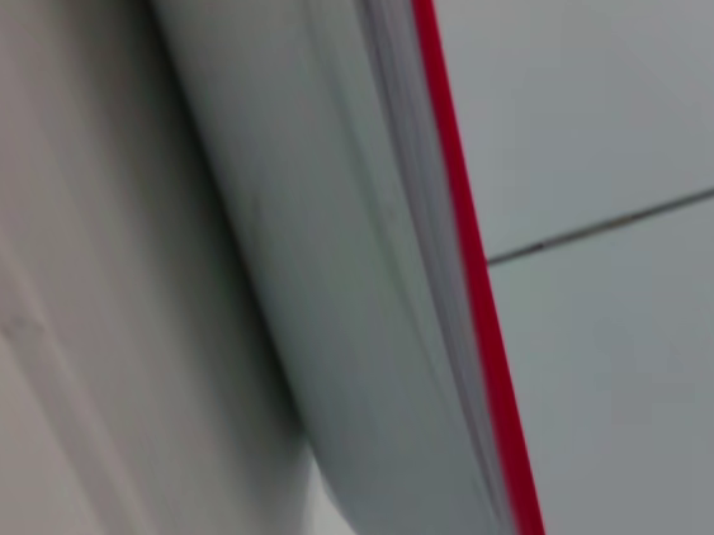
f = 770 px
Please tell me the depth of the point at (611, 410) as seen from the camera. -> Roughly 384 millimeters.
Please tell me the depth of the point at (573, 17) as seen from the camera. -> Roughly 340 millimeters.
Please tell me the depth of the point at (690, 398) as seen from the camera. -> Roughly 383 millimeters.
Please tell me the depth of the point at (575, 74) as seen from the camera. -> Roughly 347 millimeters.
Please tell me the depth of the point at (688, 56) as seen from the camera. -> Roughly 345 millimeters.
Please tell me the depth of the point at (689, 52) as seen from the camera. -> Roughly 345 millimeters.
